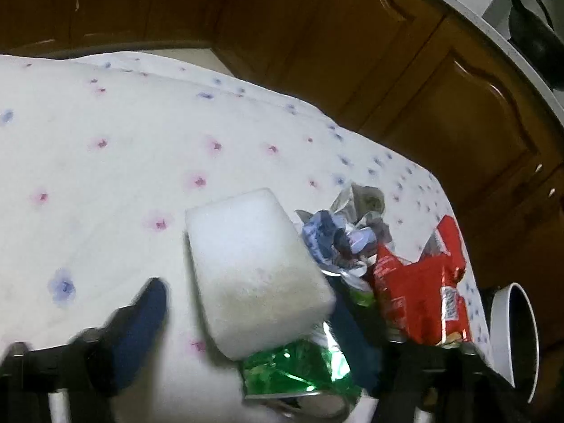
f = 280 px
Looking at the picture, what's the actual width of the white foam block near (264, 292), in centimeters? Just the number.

4.9

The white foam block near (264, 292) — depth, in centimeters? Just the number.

10.6

